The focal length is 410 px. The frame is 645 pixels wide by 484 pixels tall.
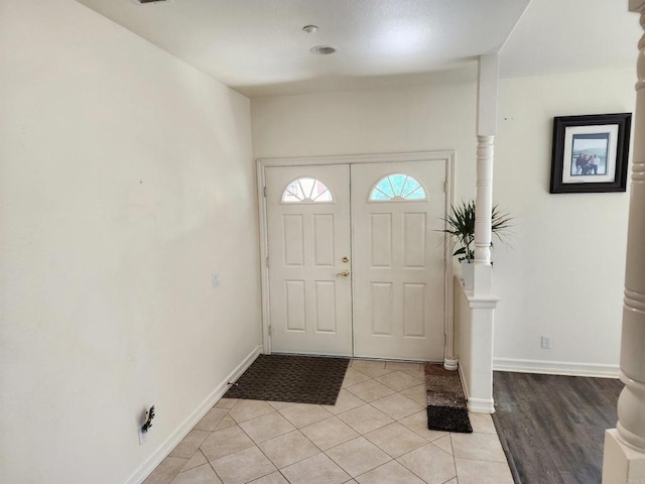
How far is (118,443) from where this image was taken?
221 cm

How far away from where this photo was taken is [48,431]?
5.82 ft

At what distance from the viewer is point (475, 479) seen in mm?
2320

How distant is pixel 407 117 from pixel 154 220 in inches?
94.9

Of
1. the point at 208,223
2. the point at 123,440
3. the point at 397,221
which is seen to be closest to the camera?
the point at 123,440

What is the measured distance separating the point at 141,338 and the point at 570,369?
11.7ft

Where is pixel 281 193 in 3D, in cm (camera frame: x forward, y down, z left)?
(411, -49, 41)

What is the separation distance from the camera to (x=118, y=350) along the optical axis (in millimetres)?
2225

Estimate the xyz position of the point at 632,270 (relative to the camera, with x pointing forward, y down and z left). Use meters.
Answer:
(1.30, 0.09, -0.98)

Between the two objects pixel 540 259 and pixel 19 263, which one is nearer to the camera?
pixel 19 263

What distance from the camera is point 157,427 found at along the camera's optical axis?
101 inches

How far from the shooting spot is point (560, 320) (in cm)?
368

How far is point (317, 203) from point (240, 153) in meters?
0.87

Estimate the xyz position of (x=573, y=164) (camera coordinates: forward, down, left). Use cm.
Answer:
(352, -66, -215)

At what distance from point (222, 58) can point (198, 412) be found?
2.52m

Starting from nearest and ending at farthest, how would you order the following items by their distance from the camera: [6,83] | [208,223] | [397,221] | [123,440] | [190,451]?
[6,83]
[123,440]
[190,451]
[208,223]
[397,221]

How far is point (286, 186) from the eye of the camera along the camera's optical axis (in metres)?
4.09

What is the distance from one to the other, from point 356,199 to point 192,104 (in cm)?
169

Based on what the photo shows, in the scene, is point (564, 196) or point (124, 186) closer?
point (124, 186)

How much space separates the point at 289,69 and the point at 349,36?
756 mm

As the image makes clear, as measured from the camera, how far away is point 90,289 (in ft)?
6.65

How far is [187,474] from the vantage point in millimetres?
2424

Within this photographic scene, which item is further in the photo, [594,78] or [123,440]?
[594,78]
